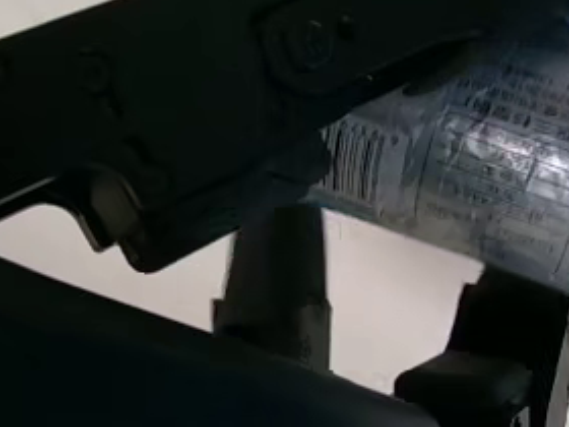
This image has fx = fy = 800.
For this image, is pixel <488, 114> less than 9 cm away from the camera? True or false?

False

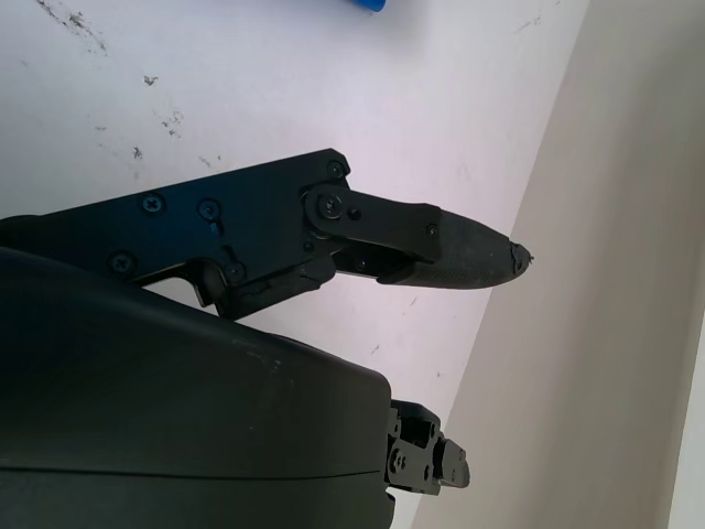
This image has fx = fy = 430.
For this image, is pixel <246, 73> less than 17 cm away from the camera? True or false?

False

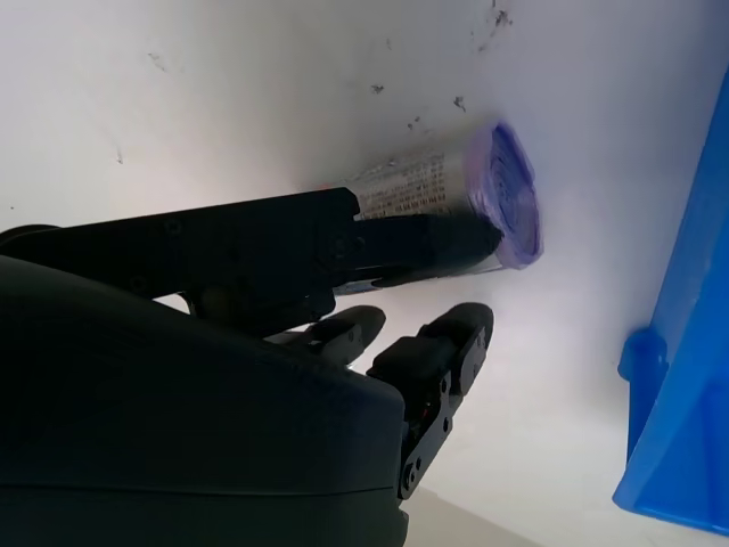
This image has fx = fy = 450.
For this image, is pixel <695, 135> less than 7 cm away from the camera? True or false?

False

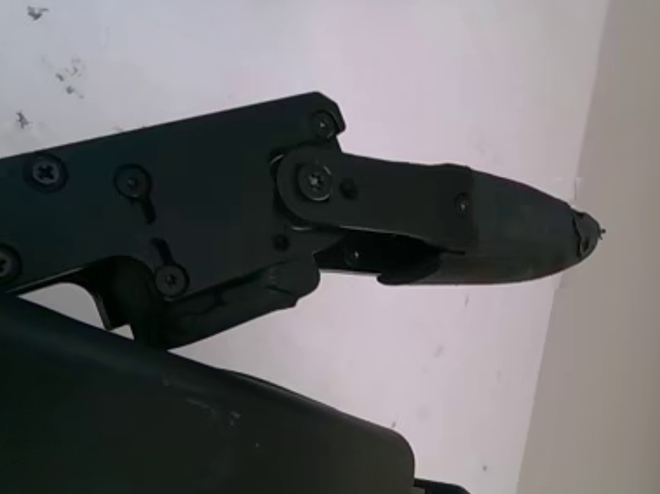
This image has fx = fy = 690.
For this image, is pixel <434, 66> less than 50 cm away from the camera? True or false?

True

